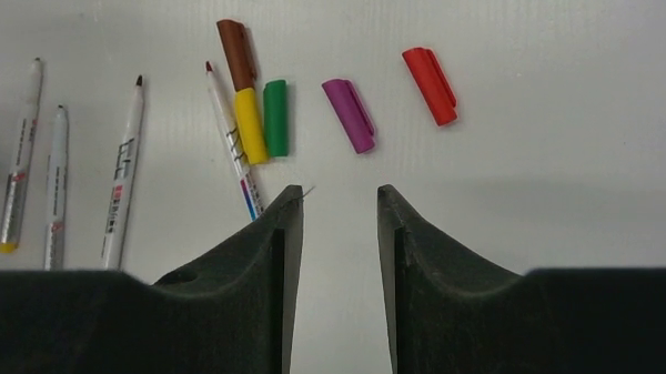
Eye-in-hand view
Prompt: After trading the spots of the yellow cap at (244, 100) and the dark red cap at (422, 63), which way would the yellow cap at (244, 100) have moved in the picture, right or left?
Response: Right

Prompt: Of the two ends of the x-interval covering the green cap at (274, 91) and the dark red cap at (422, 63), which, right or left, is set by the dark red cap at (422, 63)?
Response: Right

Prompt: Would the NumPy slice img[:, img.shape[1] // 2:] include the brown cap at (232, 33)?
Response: No

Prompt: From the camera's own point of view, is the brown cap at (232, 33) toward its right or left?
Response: Left

